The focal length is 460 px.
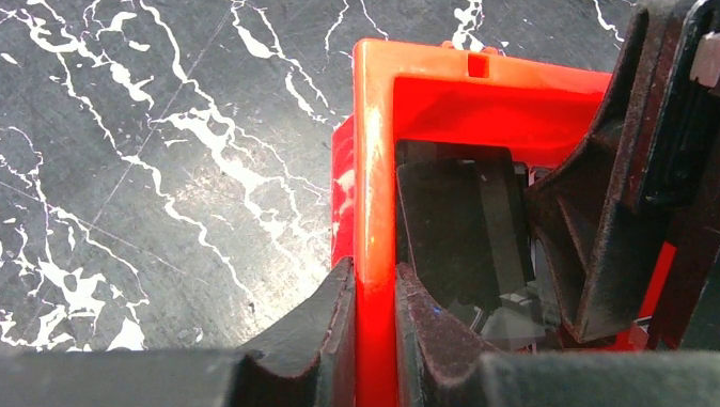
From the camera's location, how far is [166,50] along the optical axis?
26.8cm

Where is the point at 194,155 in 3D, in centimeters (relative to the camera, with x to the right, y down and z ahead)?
(-8.8, -2.6, 25.2)

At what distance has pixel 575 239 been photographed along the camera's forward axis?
0.503 feet

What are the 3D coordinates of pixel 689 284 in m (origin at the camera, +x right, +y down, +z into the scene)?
(0.078, 0.019, 0.104)

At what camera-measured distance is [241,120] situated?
0.258 metres

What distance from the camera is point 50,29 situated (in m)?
0.270

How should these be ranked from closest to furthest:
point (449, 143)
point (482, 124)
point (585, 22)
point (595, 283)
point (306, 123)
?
point (595, 283) → point (482, 124) → point (449, 143) → point (306, 123) → point (585, 22)

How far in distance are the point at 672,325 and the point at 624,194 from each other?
0.118 feet

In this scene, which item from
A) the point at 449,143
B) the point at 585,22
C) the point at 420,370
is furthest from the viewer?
the point at 585,22

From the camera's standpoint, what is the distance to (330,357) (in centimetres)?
7.4

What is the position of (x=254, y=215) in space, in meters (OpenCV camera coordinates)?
(-0.054, 0.006, 0.244)

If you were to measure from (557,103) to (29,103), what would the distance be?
0.267m

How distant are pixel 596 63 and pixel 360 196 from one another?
227 mm

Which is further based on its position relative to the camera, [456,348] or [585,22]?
[585,22]

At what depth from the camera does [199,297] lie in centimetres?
23.1

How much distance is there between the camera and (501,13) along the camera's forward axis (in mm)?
282

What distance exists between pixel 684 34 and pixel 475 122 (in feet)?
0.242

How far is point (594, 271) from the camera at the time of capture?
12.4 cm

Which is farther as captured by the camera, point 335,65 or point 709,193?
point 335,65

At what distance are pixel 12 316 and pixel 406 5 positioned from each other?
0.268m

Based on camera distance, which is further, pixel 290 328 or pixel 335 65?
pixel 335 65

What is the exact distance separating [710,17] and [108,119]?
26.5 cm

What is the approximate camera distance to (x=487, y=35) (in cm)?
27.7
